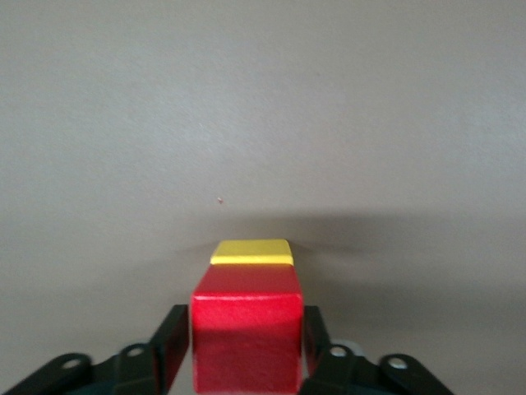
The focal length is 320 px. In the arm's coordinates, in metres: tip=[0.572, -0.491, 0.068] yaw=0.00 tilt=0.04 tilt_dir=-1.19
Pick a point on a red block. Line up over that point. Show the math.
Red block: at (247, 306)
Where the gripper would land: (245, 321)
Gap right in the picture ≈ 0.003 m
Gap up in the picture ≈ 0.019 m
Picture right, in the arm's axes = (cos(yaw), sin(yaw)) = (cos(0.00), sin(0.00)) = (1.000, 0.000)
Picture up, in the arm's axes = (-sin(yaw), cos(yaw)) = (0.000, 1.000)
Move = gap right × picture right + gap up × picture up = 0.003 × (1.000, 0.000) + 0.019 × (0.000, 1.000) = (0.003, 0.019) m
New position = tip + move = (0.572, -0.491) + (0.003, 0.019) = (0.575, -0.472) m
Length of the move = √(0.003² + 0.019²) = 0.019 m
Lined up before moving (within 0.02 m)? 0.019 < 0.02, so yes
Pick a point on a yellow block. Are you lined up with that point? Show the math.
Yellow block: at (273, 250)
Where the gripper would land: (245, 321)
Gap right in the picture ≈ 0.016 m
Gap up in the picture ≈ 0.026 m
Picture right, in the arm's axes = (cos(yaw), sin(yaw)) = (cos(0.00), sin(0.00)) = (1.000, 0.000)
Picture up, in the arm's axes = (-sin(yaw), cos(yaw)) = (0.000, 1.000)
Move = gap right × picture right + gap up × picture up = 0.016 × (1.000, 0.000) + 0.026 × (0.000, 1.000) = (0.016, 0.026) m
New position = tip + move = (0.572, -0.491) + (0.016, 0.026) = (0.588, -0.465) m
Length of the move = √(0.016² + 0.026²) = 0.031 m
Lined up (within 0.02 m)? 0.031 ≥ 0.02, so no
